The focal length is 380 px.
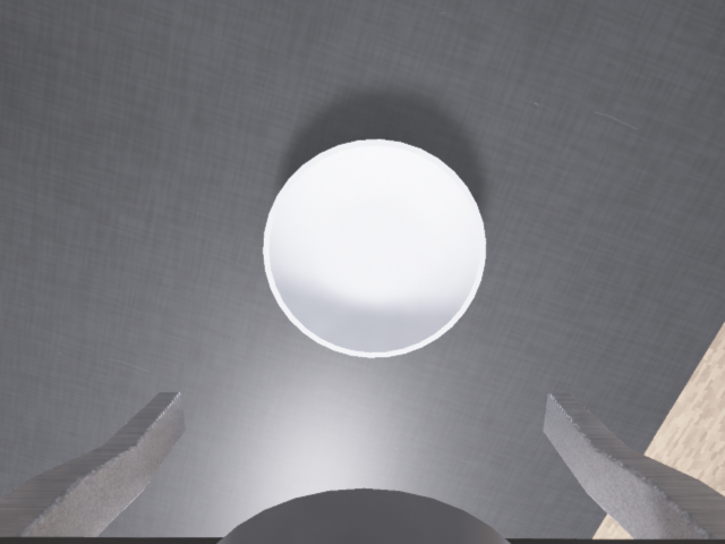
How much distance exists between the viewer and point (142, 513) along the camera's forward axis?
11.24 inches

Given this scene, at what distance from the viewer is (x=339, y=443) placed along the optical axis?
267mm

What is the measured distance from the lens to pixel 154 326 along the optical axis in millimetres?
246

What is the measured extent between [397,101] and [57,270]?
23.2cm

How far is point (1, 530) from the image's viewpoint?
0.065 metres

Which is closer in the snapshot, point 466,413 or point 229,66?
point 229,66

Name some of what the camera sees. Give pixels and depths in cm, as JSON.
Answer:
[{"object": "bowl", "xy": [374, 248], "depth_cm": 22.7}]

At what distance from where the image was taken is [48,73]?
20.9 cm

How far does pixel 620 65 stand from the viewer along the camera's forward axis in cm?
20.4

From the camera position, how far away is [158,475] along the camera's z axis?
0.906 ft

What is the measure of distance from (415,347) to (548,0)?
19.7 centimetres

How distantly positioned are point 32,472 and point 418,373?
0.954 ft

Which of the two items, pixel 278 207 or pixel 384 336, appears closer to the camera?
pixel 278 207

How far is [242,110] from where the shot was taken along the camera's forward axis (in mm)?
212

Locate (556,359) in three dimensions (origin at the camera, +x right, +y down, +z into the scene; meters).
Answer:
(0.127, 0.058, 0.248)

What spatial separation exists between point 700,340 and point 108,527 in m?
0.441

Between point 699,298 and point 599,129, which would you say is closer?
point 599,129

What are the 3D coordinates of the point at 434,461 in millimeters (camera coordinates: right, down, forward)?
(51, 135, 270)
